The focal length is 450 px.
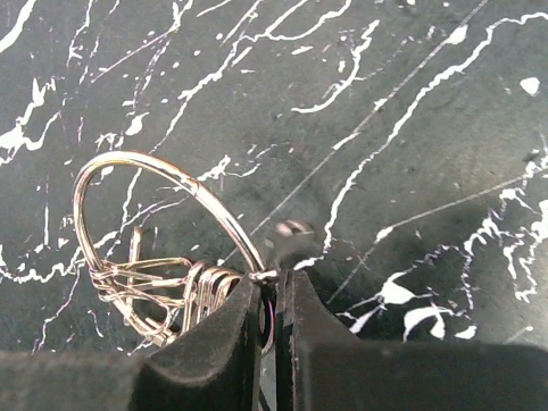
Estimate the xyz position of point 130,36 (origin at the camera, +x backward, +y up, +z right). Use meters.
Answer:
(-0.194, 0.071, -0.060)

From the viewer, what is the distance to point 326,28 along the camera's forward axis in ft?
0.510

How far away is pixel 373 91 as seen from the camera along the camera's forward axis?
0.147 meters

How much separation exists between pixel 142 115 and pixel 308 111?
74 mm

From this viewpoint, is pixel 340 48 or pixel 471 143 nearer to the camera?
pixel 471 143

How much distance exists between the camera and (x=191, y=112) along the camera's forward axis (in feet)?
0.584

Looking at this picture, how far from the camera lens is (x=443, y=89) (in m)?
0.137

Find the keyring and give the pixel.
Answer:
[150, 172]

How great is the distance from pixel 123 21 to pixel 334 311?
0.490 feet

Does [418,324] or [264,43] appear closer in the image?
[418,324]

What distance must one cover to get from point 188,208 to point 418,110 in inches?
3.64

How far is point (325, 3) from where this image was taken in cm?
15.6

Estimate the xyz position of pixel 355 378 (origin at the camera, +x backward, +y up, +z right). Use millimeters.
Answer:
(-37, -15, 7)

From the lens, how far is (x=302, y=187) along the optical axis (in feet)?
0.512

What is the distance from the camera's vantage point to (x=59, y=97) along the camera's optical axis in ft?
0.690

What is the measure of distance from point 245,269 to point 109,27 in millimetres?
122

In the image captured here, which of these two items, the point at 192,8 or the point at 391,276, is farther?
the point at 192,8

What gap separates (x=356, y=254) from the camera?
5.76 inches
